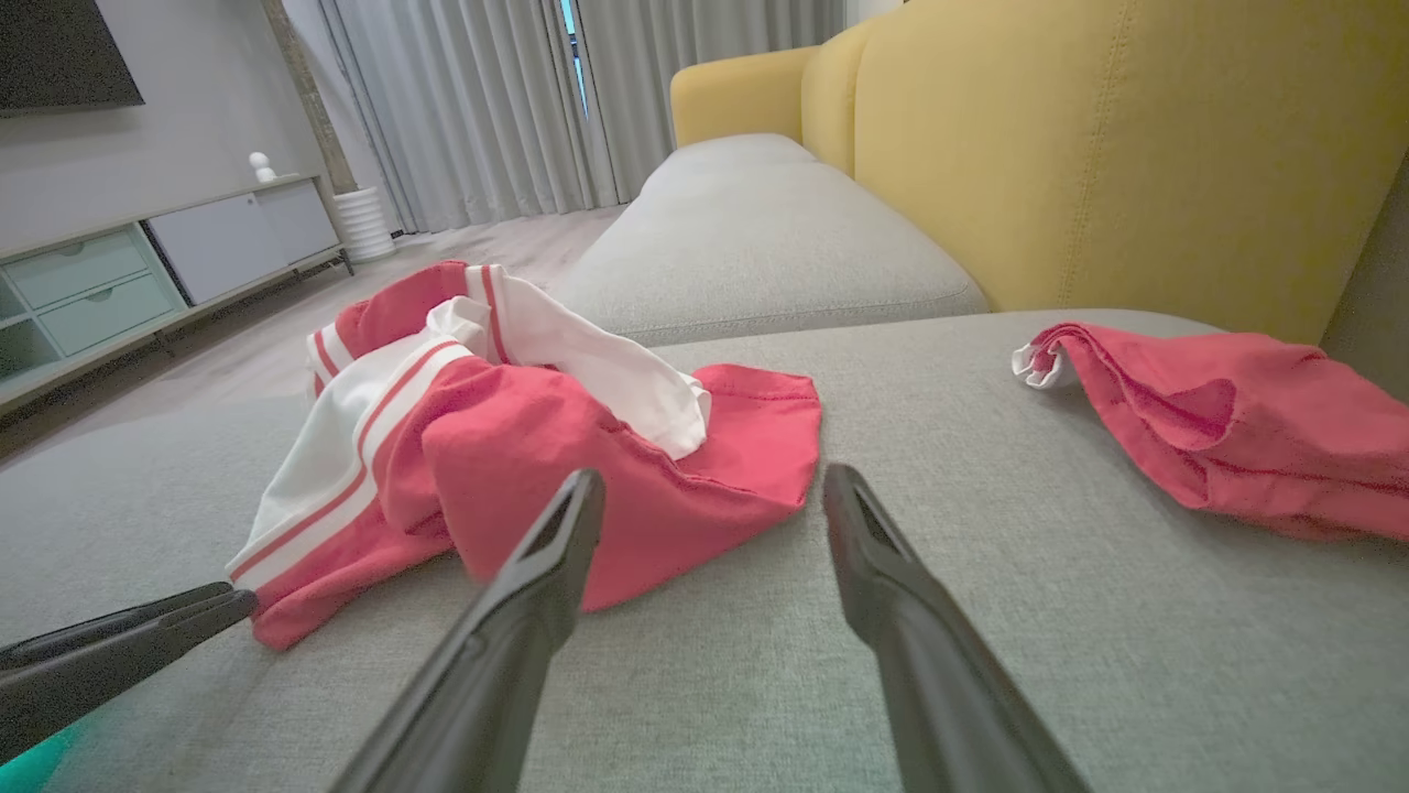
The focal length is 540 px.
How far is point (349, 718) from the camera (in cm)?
18.2
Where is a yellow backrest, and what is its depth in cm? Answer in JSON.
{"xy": [1137, 150], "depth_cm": 44.1}
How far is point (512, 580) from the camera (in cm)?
8.1
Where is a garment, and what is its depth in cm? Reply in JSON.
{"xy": [481, 394], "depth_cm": 18.2}
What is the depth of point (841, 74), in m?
1.488
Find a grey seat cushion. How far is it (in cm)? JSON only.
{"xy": [751, 249], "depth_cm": 68.5}
